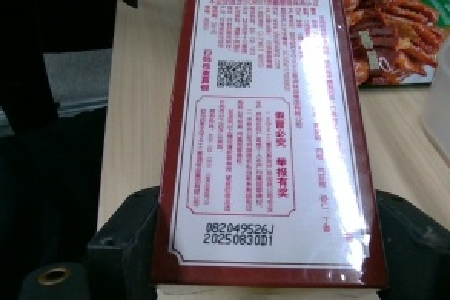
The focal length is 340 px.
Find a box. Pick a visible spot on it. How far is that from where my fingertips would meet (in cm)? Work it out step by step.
Where the fingertips would meet: at (256, 204), depth ≈ 11.2 cm
Box: at (268, 219), depth ≈ 7.6 cm
Forward = object depth − fingertip depth = 7.6 − 11.2 = -3.6 cm
Right of the fingertips ≈ 0.0 cm
Down from the fingertips ≈ 0.1 cm
Total distance = √(forward² + right² + down²) = √((-3.6)² + 0.0² + 0.1²) = 3.6 cm
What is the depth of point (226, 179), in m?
0.080
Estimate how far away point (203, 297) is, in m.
0.168
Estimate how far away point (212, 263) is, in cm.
7.2
